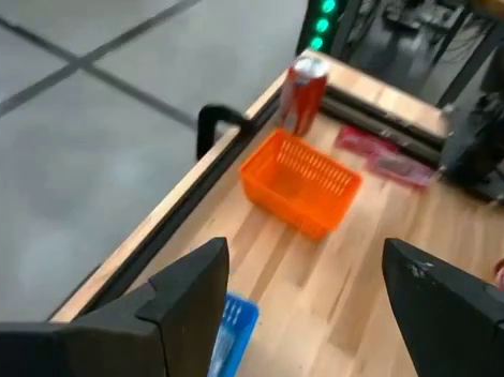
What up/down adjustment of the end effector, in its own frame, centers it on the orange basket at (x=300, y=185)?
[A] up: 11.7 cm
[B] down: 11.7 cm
B

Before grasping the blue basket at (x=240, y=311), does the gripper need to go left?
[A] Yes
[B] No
A

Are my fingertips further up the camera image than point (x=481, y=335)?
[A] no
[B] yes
B

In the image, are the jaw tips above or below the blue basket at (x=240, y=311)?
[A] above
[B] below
A

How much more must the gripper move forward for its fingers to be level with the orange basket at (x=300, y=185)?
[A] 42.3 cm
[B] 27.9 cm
A

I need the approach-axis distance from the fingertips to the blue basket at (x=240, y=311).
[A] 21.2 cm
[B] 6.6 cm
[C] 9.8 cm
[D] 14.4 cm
A

